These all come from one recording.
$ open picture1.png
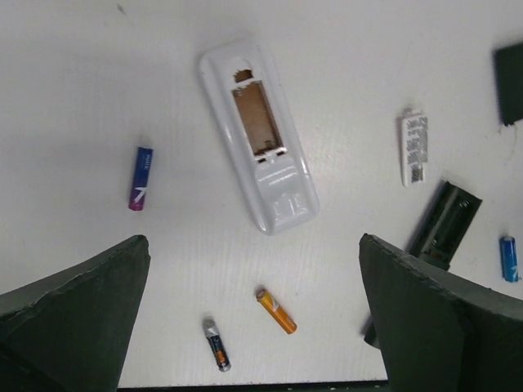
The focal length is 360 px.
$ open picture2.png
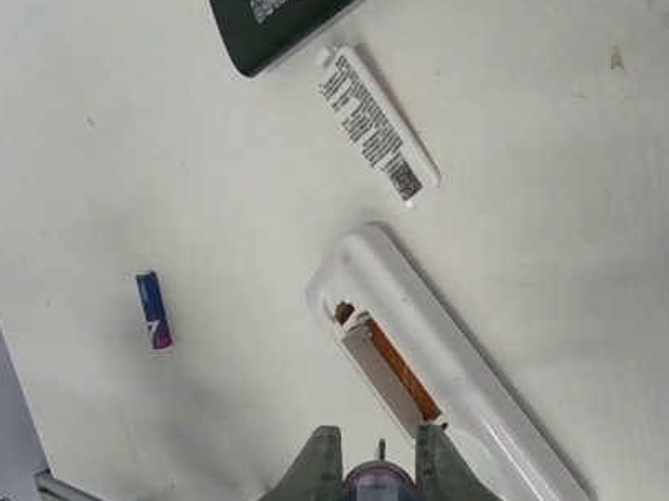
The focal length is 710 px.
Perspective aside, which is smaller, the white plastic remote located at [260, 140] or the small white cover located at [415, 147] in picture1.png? the small white cover
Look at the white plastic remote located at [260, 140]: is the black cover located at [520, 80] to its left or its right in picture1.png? right
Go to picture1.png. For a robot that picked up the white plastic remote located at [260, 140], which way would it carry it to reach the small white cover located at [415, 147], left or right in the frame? right
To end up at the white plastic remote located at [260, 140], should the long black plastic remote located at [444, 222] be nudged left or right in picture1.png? left
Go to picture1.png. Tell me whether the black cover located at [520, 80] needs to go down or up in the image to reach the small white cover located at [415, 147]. down
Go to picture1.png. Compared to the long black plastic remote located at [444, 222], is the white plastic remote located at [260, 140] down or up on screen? up
